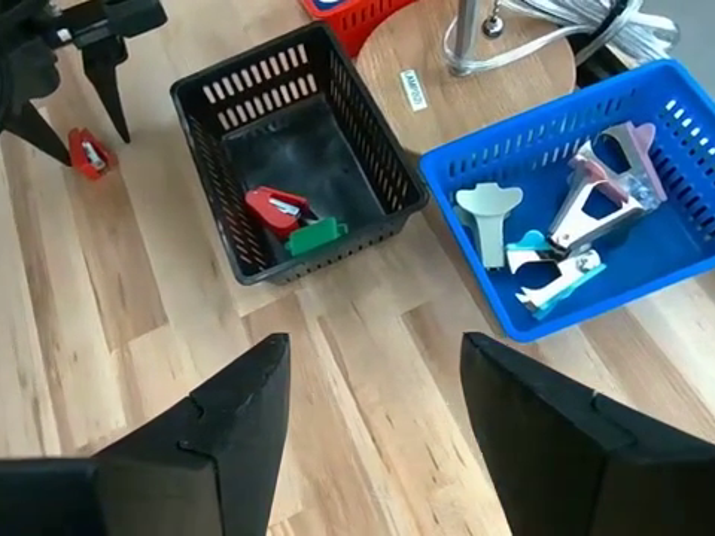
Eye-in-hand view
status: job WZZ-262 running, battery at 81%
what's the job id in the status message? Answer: the job id is WZZ-262.
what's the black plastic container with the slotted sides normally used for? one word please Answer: storage
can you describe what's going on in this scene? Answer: a black basket and a blue basket sit on a wood-look surface, holding small staplers and what look like staple removers. another robot gripper at the top left is over a small red stapler, and black gripper fingers show at the bottom. there's also a round wooden base with a metal post and a bundled cord near the top.
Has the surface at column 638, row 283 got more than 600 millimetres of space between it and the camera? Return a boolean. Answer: false
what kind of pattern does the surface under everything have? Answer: light wood-grain planks
